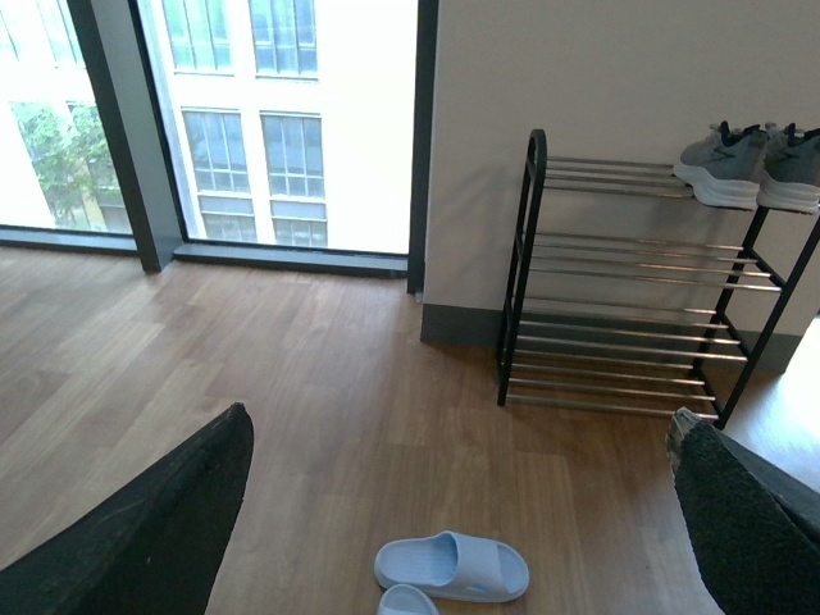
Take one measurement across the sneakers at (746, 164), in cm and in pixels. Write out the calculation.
True span ~ 11.7 cm
Endpoints: (744, 208), (749, 126)
Span in the image = sqrt((749 - 744)**2 + (208 - 126)**2) = 82 px
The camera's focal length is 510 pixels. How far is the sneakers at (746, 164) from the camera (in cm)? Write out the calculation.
Depth = focal length * true span / span in the image = 510 * 11.7 / 82 = 72.8 cm
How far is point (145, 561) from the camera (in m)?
0.067
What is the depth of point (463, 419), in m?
0.995
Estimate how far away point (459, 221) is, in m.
1.078
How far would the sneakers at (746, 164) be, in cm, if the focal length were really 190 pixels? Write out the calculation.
Depth = focal length * true span / span in the image = 190 * 11.7 / 82 = 27.1 cm
